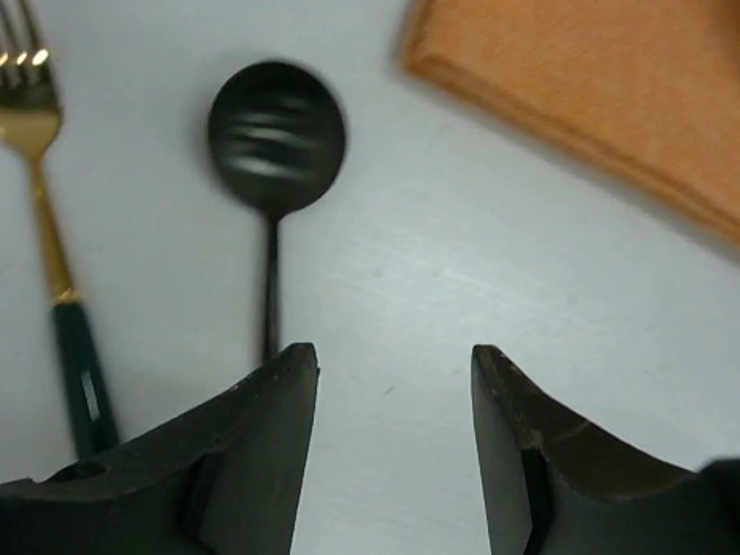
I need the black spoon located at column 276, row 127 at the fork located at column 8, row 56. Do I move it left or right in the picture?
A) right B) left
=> B
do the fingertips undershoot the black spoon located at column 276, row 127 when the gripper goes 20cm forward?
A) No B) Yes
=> A
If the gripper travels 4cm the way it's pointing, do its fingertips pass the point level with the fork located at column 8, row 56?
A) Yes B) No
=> B
